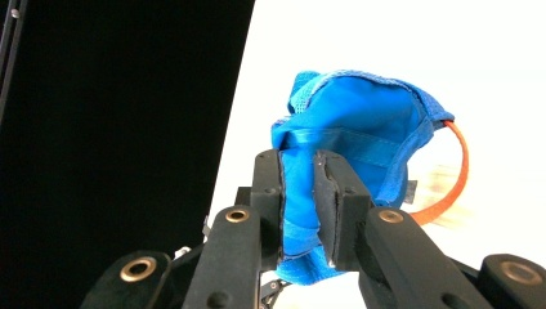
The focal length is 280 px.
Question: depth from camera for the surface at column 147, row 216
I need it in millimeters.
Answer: 1178 millimeters

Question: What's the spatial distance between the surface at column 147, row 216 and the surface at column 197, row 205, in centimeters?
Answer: 21.9 centimeters

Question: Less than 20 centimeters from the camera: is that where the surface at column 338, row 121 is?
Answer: yep

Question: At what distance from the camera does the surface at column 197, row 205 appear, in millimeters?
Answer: 1300 millimeters

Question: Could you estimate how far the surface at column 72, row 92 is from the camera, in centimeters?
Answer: 95.4 centimeters

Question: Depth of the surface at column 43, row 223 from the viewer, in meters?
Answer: 0.973 meters

